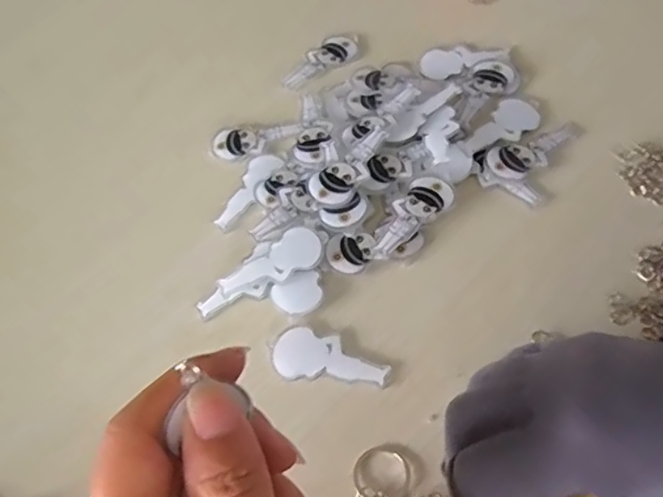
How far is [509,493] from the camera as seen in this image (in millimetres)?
190

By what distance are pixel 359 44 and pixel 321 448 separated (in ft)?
0.873

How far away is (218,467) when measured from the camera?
0.499 ft

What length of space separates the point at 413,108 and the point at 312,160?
0.227 ft

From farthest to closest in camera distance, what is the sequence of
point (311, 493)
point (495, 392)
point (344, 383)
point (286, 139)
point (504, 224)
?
point (286, 139) → point (504, 224) → point (344, 383) → point (311, 493) → point (495, 392)

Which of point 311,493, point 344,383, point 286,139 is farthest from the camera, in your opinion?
point 286,139

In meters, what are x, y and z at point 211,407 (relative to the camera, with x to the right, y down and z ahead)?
(-0.032, 0.043, 0.163)

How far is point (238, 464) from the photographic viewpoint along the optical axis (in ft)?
0.503

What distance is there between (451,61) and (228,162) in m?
0.157

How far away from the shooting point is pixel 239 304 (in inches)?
12.31

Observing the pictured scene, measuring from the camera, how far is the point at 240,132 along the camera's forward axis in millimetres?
373

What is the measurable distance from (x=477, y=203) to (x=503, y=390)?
0.439ft

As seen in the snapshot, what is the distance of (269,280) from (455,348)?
100 mm

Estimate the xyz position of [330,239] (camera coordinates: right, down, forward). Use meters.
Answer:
(0.000, -0.005, 0.318)

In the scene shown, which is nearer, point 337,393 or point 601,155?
point 337,393

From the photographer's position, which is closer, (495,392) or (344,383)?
(495,392)

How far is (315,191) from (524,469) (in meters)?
0.186

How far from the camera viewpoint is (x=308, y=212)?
32.8cm

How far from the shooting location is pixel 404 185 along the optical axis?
333 millimetres

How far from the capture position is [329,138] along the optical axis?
1.151 feet

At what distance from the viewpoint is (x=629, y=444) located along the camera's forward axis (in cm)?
17.6

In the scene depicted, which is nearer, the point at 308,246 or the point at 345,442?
the point at 345,442

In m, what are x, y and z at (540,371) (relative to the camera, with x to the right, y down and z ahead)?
(0.073, 0.043, 0.206)
